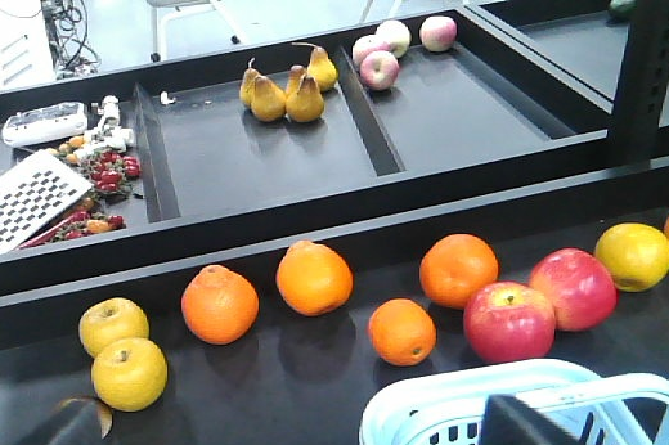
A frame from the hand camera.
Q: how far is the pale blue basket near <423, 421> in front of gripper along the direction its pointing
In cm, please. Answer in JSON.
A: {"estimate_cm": 21.6}
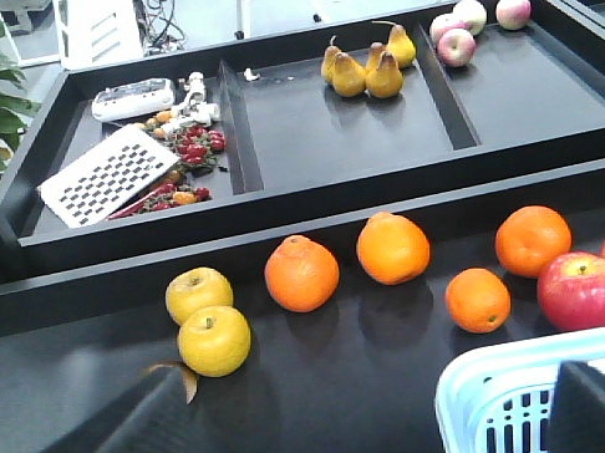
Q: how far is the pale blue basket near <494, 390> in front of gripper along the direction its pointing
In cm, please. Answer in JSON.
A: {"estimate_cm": 21.6}
